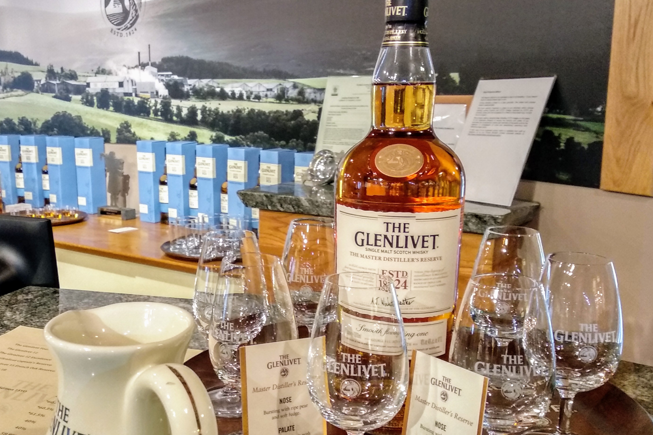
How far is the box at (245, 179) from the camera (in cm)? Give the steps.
Edge pixels: (243, 147), (242, 226)
Physical size ≈ 26.9 cm
Size in the image = √((243 − 242)² + (226 − 147)²) = 79 px
Focal length ≈ 710 px
Distance from the camera = focal length × physical size ÷ size in the image = 710 × 26.9 ÷ 79 = 241.8 cm
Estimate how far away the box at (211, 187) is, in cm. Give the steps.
Edge pixels: (213, 143), (208, 215)
Physical size ≈ 25.8 cm
Size in the image = √((213 − 208)² + (215 − 143)²) = 72 px
Distance from the camera = focal length × physical size ÷ size in the image = 710 × 25.8 ÷ 72 = 254.4 cm
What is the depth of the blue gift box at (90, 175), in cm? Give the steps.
Edge pixels: (89, 136), (93, 214)
Physical size ≈ 31.4 cm
Size in the image = √((93 − 89)² + (214 − 136)²) = 78 px
Distance from the camera = focal length × physical size ÷ size in the image = 710 × 31.4 ÷ 78 = 285.8 cm
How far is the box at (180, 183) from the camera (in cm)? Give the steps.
Edge pixels: (181, 140), (181, 217)
Physical size ≈ 28.1 cm
Size in the image = 217 − 140 = 77 px
Distance from the camera = focal length × physical size ÷ size in the image = 710 × 28.1 ÷ 77 = 259.1 cm
